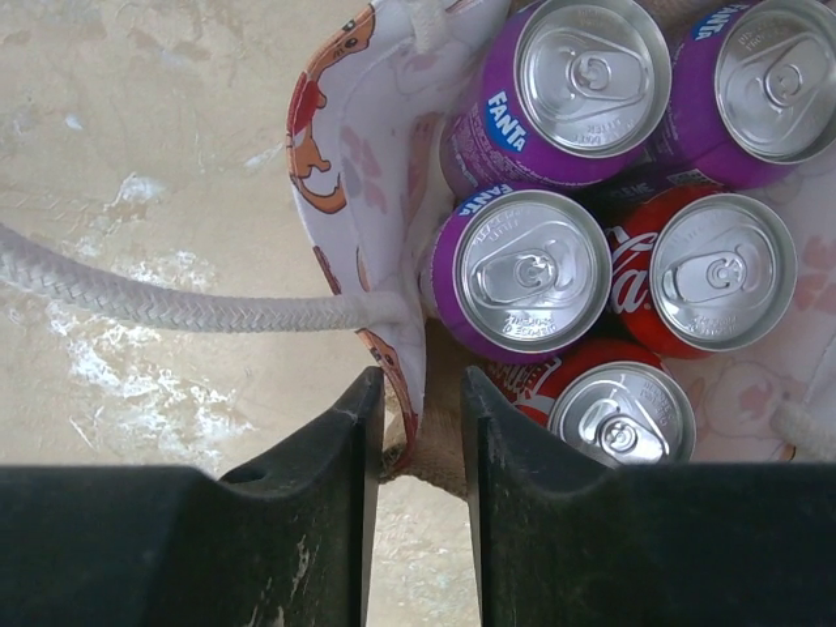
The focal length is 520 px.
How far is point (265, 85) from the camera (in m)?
0.273
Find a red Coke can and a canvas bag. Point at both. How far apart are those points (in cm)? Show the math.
Red Coke can: pixel (703, 255), depth: about 17.4 cm
Canvas bag: pixel (375, 94), depth: about 18.1 cm
Gap across the image: about 12.7 cm
Depth gap = 18.1 - 17.4 = 0.7 cm
Straight-line distance = sqrt(gap across the image^2 + depth gap^2) = sqrt(12.7^2 + 0.7^2) = 12.7 cm
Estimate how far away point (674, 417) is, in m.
0.179
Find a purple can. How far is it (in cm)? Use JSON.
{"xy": [750, 114], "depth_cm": 16.9}
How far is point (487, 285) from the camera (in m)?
0.171
